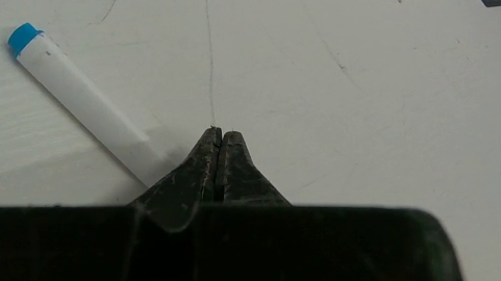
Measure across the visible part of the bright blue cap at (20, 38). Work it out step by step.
Actual size ~ 1.0 cm
Edges: (10, 48), (33, 27)
Size in pixels = sqrt((33 - 10)**2 + (48 - 27)**2) = 31 px
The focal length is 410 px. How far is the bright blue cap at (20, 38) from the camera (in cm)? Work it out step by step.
Depth = focal length * actual size / size in pixels = 410 * 1.0 / 31 = 13.2 cm
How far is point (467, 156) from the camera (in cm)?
28.7
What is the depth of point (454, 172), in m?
0.268
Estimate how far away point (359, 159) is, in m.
0.219
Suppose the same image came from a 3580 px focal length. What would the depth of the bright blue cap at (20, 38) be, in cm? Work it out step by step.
Depth = focal length * actual size / size in pixels = 3580 * 1.0 / 31 = 115.5 cm
